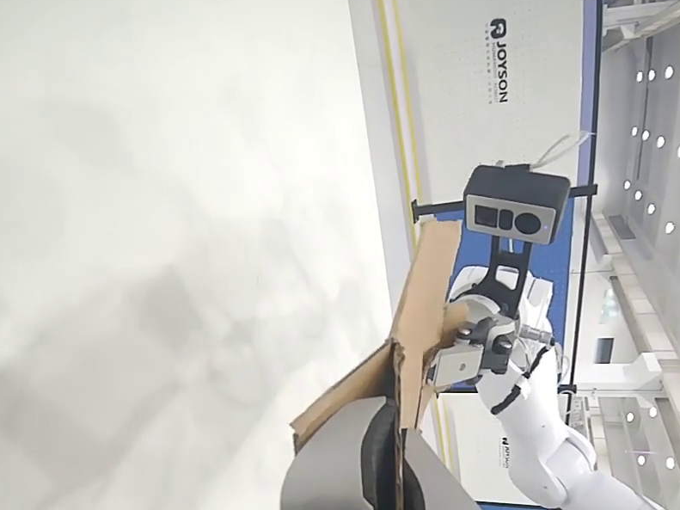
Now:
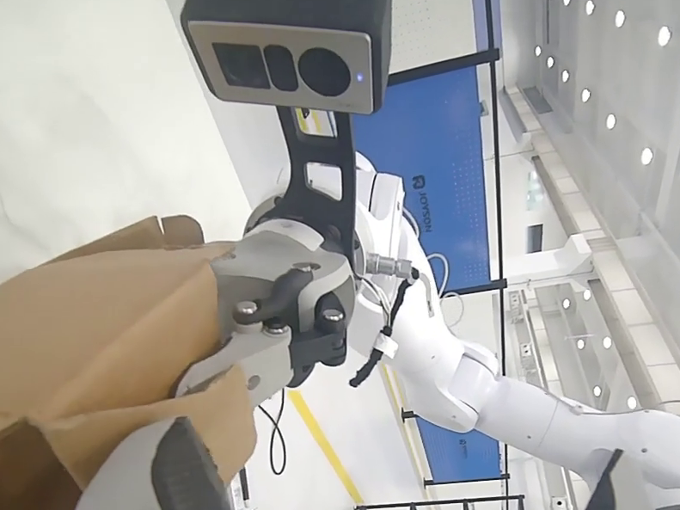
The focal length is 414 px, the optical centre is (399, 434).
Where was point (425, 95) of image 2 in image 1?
hidden
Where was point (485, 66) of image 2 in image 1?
[583, 198]
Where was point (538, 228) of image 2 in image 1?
[609, 341]
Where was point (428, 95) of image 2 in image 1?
hidden
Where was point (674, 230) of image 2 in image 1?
out of view
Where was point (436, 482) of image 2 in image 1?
out of view
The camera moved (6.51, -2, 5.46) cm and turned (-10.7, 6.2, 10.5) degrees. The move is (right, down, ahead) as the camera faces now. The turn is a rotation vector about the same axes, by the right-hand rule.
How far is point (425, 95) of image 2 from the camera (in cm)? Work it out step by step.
Match in image 1: hidden, so can't triangulate
Depth by eye ~ 233.3 cm
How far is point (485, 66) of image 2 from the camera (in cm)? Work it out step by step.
Match in image 1: (583, 198)
Lens distortion: too large to triangulate
Depth by eye ~ 227.7 cm
